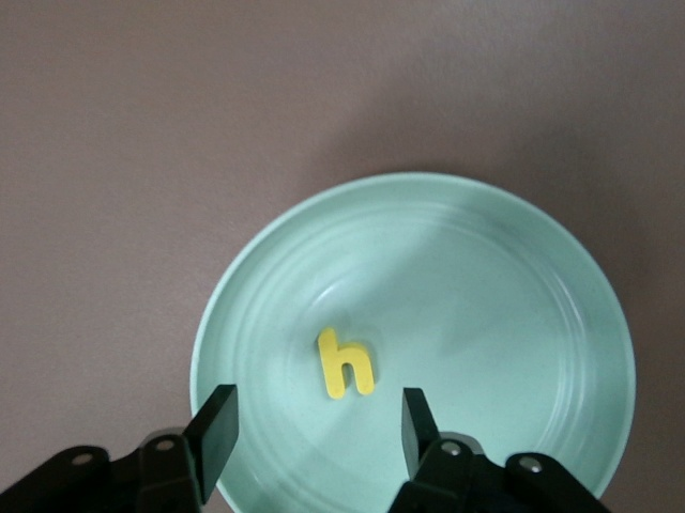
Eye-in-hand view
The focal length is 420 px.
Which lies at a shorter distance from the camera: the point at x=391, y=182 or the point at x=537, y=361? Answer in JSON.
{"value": "point at x=391, y=182"}
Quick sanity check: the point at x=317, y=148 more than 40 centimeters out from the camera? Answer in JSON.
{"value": false}
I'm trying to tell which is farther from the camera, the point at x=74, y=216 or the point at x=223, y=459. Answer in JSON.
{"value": "point at x=74, y=216"}
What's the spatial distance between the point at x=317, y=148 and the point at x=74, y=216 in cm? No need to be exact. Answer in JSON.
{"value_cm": 13}
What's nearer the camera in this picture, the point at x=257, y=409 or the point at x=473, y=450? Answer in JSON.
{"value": "point at x=473, y=450"}
